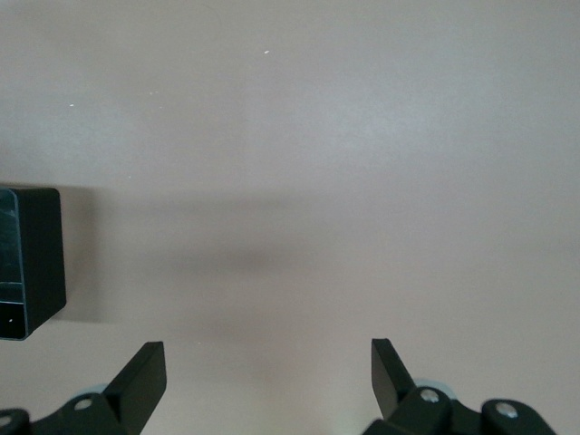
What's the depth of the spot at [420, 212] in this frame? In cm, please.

It's roughly 57.6cm from the lens.

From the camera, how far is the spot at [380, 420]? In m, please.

Close to 0.087m.

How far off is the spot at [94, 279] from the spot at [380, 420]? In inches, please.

Estimated: 26.7in.

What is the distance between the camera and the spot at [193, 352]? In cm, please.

About 65.2cm.

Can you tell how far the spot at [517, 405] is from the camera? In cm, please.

Depth: 9.5cm.

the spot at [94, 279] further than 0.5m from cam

Yep.

